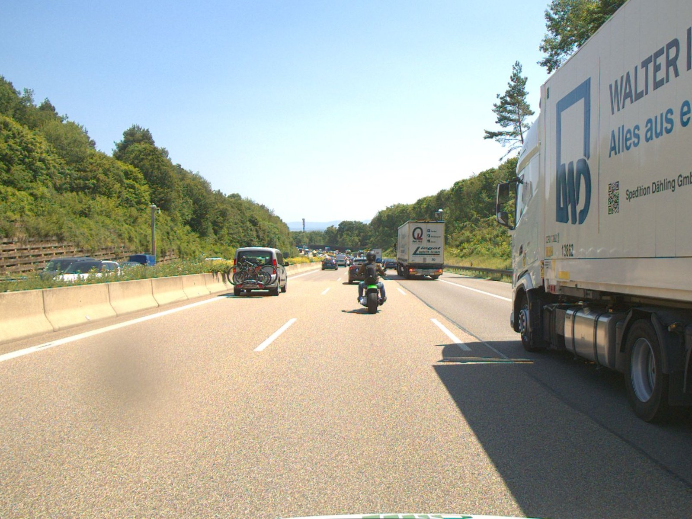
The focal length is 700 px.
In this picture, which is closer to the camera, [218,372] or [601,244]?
[601,244]

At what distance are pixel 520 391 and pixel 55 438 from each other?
15.6 feet

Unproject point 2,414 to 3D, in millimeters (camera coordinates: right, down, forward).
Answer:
(-3234, 1400, 6768)

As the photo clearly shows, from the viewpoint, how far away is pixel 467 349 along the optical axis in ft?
37.4

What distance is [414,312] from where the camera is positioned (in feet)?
62.7

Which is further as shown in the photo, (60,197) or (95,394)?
(60,197)

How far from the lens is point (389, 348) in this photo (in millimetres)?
11544

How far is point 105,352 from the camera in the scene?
36.3ft

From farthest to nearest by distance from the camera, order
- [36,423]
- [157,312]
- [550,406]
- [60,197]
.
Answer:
1. [60,197]
2. [157,312]
3. [550,406]
4. [36,423]

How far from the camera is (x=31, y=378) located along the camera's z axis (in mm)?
8799

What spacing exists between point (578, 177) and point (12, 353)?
28.5 ft

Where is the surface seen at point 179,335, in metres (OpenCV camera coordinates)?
(-3.15, 1.38, 13.42)

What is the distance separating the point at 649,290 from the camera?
6.64 m

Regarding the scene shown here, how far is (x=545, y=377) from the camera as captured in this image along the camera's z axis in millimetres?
8613

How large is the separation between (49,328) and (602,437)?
442 inches

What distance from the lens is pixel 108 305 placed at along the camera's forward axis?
681 inches

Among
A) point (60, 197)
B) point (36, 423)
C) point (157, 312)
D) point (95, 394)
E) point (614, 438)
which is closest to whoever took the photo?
point (614, 438)

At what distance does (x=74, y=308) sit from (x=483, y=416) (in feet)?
37.3

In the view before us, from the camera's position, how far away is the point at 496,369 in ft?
30.8

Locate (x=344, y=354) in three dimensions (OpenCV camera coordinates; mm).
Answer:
(-16, 1390, 10679)

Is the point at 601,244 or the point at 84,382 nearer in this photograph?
the point at 601,244

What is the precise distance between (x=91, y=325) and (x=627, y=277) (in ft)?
38.9

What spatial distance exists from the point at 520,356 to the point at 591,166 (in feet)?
11.8
